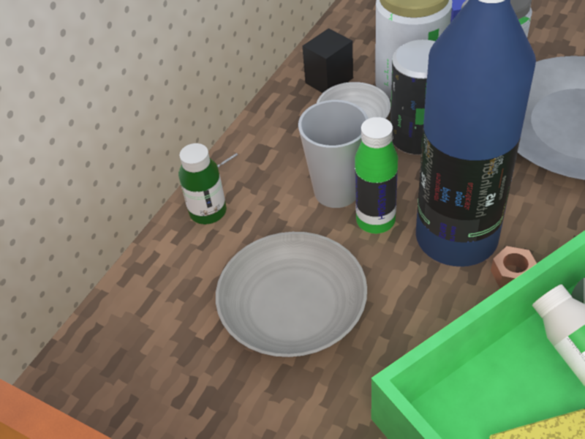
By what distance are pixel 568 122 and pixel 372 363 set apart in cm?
40.4

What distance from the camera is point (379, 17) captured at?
2.875 ft

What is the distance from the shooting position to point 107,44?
108.8 centimetres

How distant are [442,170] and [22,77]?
1.878ft

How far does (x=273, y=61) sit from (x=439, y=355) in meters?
1.038

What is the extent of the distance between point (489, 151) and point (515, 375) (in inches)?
8.21

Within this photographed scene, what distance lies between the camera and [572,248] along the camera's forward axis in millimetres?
689

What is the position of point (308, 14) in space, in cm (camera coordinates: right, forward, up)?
(3.4, 164.7, 44.8)

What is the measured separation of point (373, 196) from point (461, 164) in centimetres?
12.5

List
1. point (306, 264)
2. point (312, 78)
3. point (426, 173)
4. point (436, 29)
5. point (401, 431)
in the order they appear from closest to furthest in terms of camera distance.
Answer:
point (401, 431) → point (426, 173) → point (306, 264) → point (436, 29) → point (312, 78)

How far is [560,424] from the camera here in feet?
2.055

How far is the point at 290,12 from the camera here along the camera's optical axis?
5.144 feet

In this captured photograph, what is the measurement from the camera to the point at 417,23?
851 millimetres

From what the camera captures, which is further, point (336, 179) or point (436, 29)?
point (436, 29)

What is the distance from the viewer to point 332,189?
32.13 inches

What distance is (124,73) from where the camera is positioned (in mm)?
1144

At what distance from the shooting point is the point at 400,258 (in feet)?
2.593

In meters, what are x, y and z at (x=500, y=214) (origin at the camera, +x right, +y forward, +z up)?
(0.204, 0.737, 0.005)

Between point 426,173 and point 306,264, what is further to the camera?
point 306,264

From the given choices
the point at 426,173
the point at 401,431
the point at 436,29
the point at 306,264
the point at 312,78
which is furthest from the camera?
the point at 312,78

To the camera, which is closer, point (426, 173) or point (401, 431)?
point (401, 431)

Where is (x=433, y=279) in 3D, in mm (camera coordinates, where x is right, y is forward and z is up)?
(144, 770, -61)

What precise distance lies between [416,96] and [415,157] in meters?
0.092
